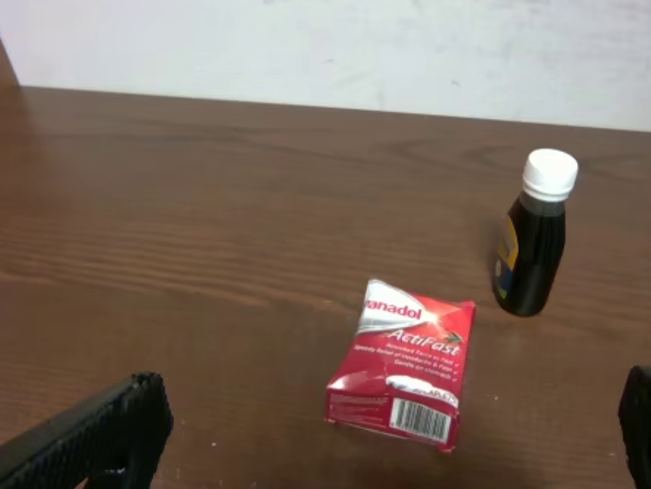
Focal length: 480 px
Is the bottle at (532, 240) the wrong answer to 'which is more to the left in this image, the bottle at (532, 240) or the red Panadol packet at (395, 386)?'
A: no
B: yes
B

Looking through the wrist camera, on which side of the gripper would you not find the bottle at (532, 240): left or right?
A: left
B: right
A

